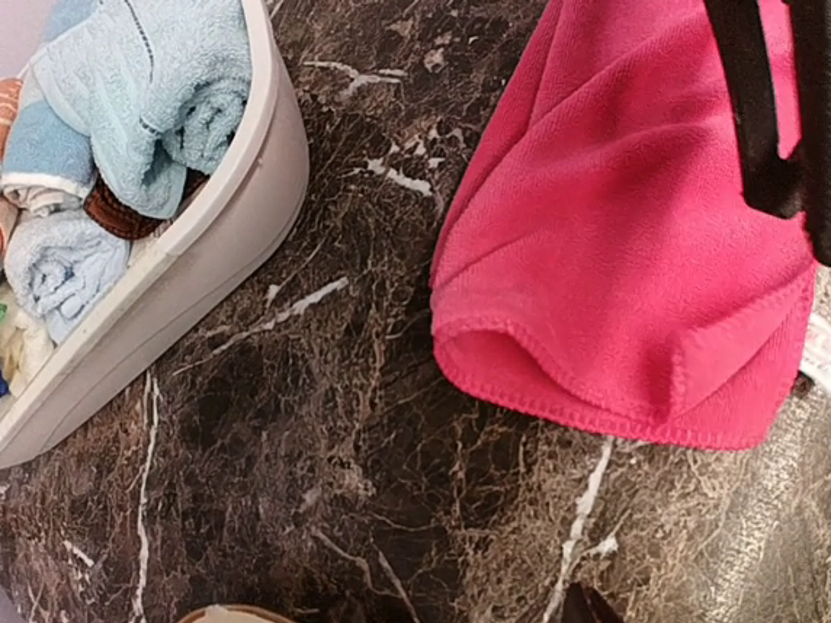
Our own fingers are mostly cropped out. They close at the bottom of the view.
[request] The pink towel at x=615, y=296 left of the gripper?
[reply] no
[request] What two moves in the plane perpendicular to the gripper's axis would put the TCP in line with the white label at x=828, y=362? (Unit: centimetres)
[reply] It's 13.4 centimetres right and 2.4 centimetres up.
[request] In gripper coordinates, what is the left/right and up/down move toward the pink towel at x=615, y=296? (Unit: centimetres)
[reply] Move 5.6 centimetres right and 3.4 centimetres up.
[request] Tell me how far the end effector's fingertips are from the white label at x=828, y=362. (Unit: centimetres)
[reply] approx 15.3 centimetres
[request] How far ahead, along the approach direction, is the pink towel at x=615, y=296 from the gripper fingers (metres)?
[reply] Estimated 0.106 metres.
